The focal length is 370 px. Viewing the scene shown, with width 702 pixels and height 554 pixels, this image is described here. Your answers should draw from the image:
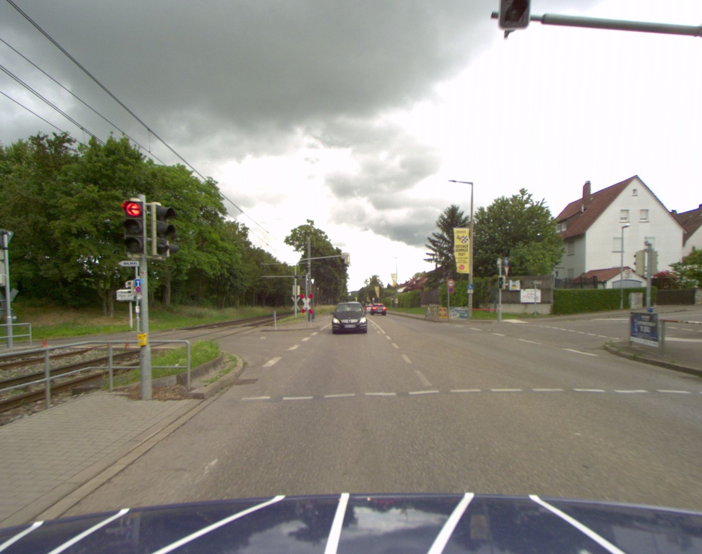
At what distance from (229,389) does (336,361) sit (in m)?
3.63

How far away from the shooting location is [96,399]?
6.29 m

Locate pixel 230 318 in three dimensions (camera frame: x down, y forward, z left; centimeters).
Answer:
(476, 4036, 1335)

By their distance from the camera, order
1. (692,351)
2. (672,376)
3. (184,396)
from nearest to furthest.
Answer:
(184,396)
(672,376)
(692,351)

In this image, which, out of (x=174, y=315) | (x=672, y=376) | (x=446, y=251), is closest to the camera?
(x=672, y=376)

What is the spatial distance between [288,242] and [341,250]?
8.23 meters

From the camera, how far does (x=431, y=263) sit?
180 ft

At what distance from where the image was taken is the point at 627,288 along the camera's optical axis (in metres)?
26.7

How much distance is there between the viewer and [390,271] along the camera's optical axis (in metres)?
75.7

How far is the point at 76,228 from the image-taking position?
2486cm

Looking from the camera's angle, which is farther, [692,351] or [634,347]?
[634,347]

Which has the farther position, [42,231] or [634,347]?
[42,231]

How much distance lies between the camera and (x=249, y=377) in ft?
28.3

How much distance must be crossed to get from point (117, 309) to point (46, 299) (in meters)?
6.26

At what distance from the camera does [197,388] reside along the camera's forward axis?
6800 mm

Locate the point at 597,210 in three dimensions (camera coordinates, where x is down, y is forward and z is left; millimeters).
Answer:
(-6572, 38280, -24897)

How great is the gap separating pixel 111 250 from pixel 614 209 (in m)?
44.6

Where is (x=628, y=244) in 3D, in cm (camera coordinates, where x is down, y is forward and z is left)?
(-301, 3675, -2713)

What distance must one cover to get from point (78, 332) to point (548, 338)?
86.0 feet

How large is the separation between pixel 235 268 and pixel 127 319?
20970mm

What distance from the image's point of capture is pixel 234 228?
54.7 meters

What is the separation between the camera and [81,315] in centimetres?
2894

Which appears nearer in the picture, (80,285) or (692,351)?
(692,351)
